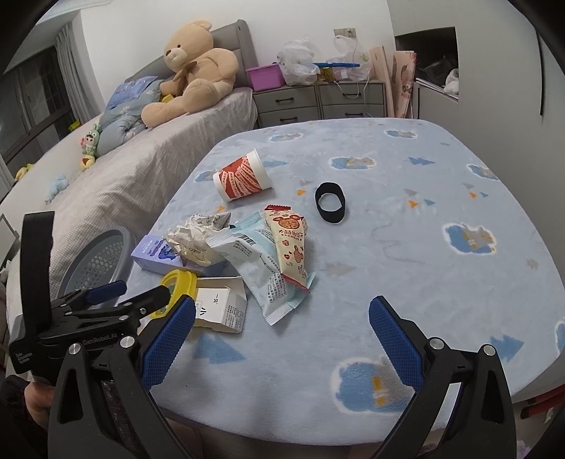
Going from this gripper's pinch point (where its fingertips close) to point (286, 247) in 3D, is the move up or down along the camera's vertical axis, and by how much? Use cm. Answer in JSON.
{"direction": "up", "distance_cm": 2.7}

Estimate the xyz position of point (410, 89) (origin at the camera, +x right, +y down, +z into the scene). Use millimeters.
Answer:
(856, -988, 1011)

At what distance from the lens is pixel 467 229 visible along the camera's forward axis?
0.214m

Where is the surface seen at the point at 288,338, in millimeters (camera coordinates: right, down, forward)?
(5, 93, 184)

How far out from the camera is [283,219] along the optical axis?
229mm

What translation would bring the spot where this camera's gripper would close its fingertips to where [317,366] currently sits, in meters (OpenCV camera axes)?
(0.029, 0.074, 0.031)

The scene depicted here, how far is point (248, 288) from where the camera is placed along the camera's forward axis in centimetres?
22.9

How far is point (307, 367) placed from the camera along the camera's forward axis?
0.161 metres

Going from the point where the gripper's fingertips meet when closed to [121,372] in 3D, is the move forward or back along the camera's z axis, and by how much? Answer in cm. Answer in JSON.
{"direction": "back", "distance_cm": 8.4}

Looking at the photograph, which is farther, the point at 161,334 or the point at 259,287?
the point at 259,287

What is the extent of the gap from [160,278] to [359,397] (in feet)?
0.907

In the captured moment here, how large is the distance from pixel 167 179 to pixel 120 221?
0.252m

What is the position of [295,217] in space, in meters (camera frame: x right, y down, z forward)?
(0.013, -0.021, 0.234)

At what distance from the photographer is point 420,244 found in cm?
21.9

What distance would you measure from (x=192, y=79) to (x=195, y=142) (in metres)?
0.797

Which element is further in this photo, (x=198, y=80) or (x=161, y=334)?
(x=198, y=80)

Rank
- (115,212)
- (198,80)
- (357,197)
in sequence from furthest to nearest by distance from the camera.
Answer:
(198,80), (115,212), (357,197)

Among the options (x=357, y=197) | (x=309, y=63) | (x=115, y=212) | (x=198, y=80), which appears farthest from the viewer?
(x=309, y=63)

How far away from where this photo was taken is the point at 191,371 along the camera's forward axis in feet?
0.560

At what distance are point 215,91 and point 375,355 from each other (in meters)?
1.244

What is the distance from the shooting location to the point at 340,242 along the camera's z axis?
249 millimetres

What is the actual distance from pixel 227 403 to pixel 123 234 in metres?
0.351

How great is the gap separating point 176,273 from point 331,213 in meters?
0.196

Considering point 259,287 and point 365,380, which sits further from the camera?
point 259,287

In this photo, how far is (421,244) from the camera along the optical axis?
220 mm

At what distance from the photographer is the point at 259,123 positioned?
4.844 feet

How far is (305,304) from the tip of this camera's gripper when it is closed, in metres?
0.084
